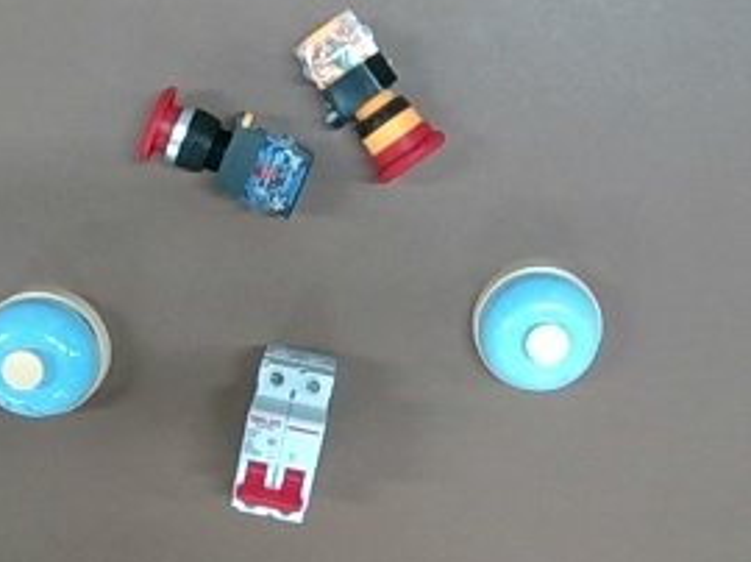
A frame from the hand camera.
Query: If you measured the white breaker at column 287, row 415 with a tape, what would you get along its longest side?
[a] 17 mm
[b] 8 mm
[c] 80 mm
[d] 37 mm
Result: [c] 80 mm
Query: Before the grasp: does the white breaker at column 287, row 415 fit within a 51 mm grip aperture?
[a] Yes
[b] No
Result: [a] Yes
